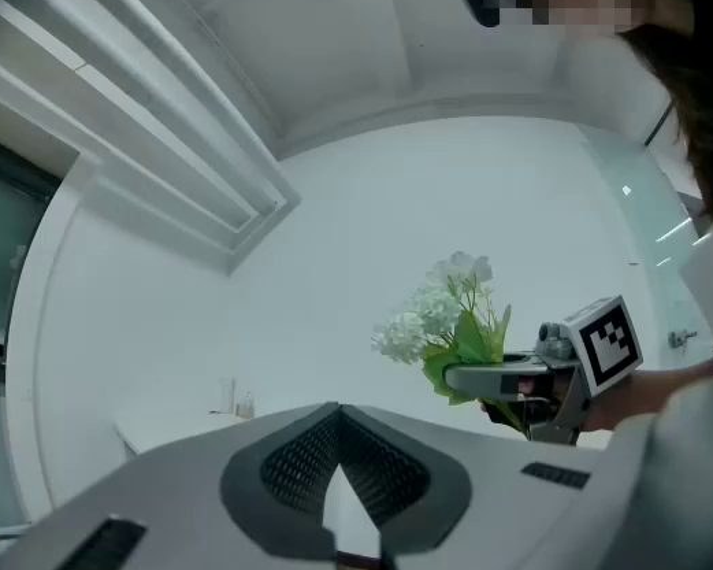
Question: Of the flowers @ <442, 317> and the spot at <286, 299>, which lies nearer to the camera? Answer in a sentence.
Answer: Of the spot at <286, 299> and the flowers @ <442, 317>, the one nearer the lens is the flowers @ <442, 317>.

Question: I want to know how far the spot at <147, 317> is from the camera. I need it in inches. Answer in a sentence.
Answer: The camera is separated from the spot at <147, 317> by 25.9 inches.

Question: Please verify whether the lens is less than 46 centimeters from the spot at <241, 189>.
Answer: No

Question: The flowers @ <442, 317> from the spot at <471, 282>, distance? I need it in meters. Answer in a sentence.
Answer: The distance of the flowers @ <442, 317> from the spot at <471, 282> is about 0.048 meters.

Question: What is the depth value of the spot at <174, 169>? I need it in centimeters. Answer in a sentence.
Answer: The distance between the lens and the spot at <174, 169> is 79.8 centimeters.

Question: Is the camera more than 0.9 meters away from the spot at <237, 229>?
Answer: Yes

